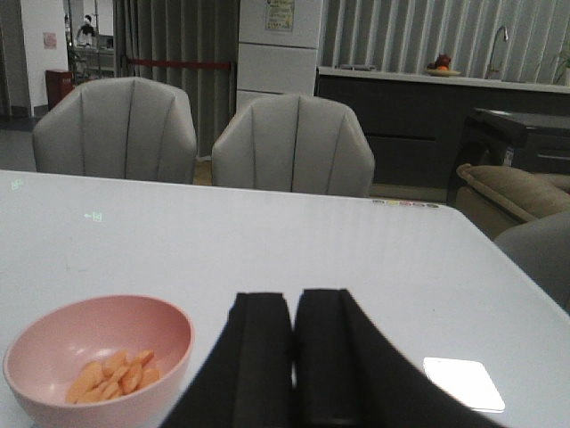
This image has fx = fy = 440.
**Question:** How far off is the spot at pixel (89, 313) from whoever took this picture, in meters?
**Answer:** Looking through the camera, the spot at pixel (89, 313) is about 0.399 meters away.

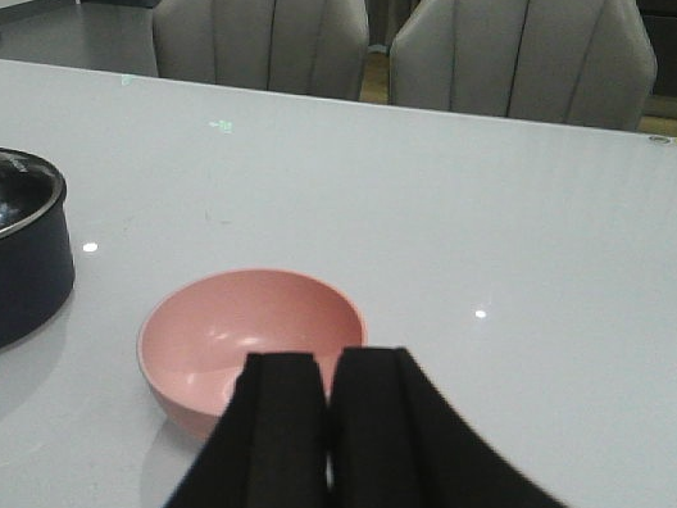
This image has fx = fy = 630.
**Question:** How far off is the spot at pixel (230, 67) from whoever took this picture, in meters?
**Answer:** Looking through the camera, the spot at pixel (230, 67) is about 1.421 meters away.

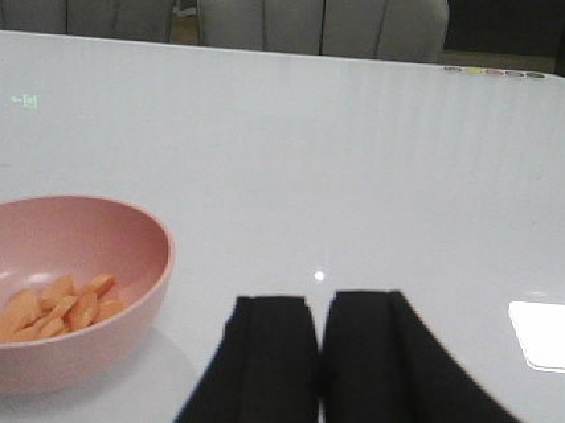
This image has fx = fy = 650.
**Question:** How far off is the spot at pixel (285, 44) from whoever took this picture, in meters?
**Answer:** Looking through the camera, the spot at pixel (285, 44) is about 1.322 meters away.

